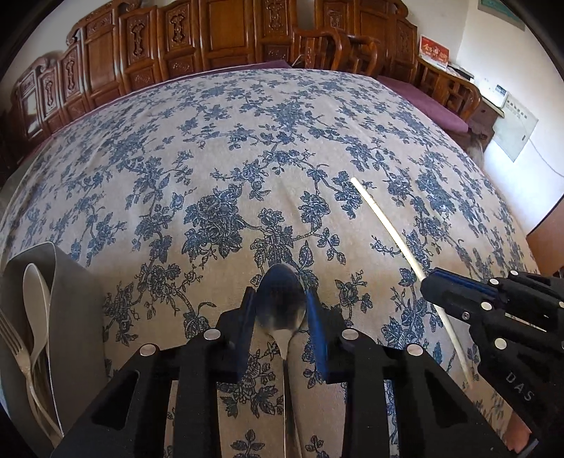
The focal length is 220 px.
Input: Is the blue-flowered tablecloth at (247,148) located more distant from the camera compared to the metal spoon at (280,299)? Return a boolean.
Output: True
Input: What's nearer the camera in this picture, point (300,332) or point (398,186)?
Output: Point (300,332) sits closer.
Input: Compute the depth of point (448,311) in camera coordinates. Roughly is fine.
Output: The depth is 10 centimeters.
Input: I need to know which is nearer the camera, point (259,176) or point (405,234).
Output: Point (405,234).
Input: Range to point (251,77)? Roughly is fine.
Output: About 37 centimeters from the camera.
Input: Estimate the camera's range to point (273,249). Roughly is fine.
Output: Maybe 15 centimeters.
